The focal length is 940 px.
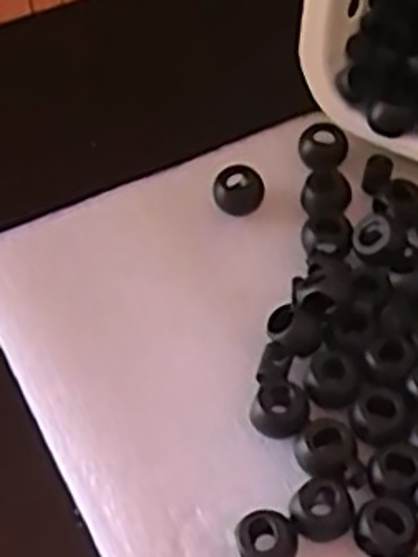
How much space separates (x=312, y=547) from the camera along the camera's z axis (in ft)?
0.842

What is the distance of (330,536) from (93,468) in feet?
0.241

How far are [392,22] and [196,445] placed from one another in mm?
168

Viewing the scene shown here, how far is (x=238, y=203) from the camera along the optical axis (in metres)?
0.335

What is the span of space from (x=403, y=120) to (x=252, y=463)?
0.434 feet

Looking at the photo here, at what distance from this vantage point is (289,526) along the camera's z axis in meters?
0.256

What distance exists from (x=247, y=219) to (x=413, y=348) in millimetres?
80

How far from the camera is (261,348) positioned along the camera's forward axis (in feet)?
0.961

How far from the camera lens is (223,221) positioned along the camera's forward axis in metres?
0.336

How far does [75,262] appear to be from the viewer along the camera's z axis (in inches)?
12.94

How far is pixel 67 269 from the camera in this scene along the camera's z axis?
0.327m

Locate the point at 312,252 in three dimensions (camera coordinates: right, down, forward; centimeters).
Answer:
(3.5, -0.8, 31.7)

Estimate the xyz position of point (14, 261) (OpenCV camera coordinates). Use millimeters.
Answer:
(-68, -6, 332)

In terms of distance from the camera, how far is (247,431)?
28.3cm

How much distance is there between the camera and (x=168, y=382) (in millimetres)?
301

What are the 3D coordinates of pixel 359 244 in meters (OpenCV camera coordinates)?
(0.050, -0.011, 0.312)
